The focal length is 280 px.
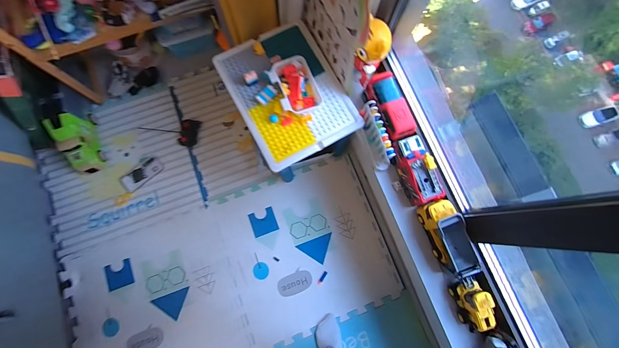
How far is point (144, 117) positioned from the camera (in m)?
1.154

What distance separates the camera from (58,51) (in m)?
0.858

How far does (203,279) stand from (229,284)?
0.314ft

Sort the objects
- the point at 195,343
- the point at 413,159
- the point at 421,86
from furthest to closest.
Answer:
the point at 195,343 > the point at 421,86 > the point at 413,159

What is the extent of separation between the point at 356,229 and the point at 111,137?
1042mm

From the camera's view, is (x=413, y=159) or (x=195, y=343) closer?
(x=413, y=159)

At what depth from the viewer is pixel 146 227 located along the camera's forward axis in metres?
1.080

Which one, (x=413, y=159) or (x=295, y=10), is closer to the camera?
(x=413, y=159)

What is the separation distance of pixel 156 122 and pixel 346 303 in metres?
1.046

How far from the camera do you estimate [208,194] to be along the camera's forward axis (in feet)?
3.647

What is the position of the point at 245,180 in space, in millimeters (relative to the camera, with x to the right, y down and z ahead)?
(-259, 26, 1122)

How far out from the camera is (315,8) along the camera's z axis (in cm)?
79.6

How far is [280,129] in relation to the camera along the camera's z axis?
798mm

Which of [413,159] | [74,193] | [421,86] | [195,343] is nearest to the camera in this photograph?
[413,159]

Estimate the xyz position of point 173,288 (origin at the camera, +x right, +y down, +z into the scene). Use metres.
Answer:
(-0.503, 0.424, 1.025)

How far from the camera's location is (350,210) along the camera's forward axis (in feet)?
3.585

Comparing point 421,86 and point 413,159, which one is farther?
point 421,86

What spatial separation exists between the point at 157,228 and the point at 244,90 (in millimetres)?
653

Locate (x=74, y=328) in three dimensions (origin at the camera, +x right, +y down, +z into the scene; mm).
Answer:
(-833, 548, 982)

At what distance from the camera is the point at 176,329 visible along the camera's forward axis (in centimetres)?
99.0

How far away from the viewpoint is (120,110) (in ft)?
3.765

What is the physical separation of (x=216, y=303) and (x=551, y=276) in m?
1.100

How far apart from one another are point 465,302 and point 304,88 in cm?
71.1
